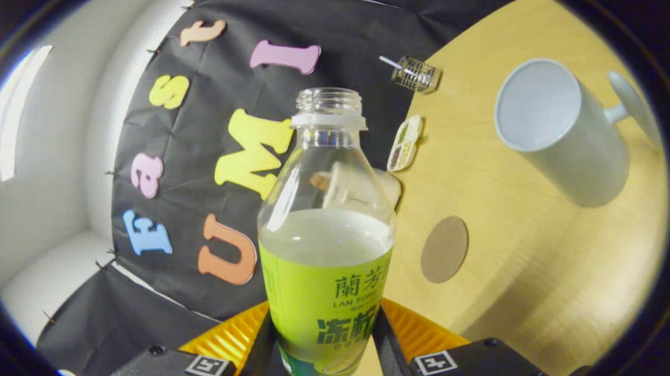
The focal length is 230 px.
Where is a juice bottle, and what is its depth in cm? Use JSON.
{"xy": [326, 245], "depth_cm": 7.9}
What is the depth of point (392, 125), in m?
0.760
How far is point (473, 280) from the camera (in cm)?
22.2
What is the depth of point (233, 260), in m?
0.915
